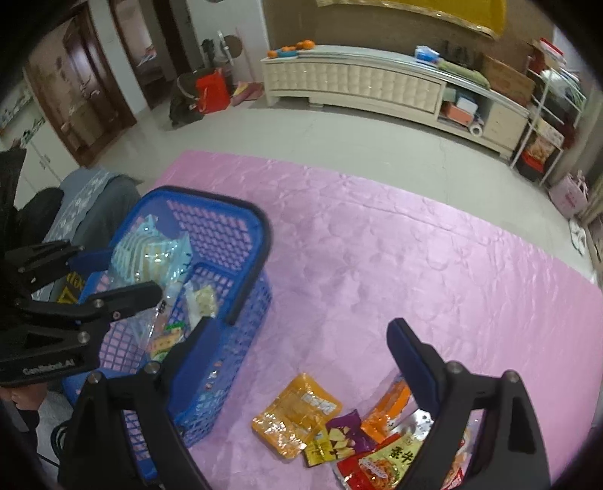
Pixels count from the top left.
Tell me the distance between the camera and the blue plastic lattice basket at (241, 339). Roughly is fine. The depth is 8 inches.
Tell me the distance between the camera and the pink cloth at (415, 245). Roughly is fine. The depth is 11 inches.
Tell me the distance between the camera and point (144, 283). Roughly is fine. The depth is 5 inches.
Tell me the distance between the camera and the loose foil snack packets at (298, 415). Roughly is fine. The depth is 8 inches.
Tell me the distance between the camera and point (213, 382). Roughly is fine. The depth is 6 inches.
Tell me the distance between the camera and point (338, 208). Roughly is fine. The depth is 13 inches.
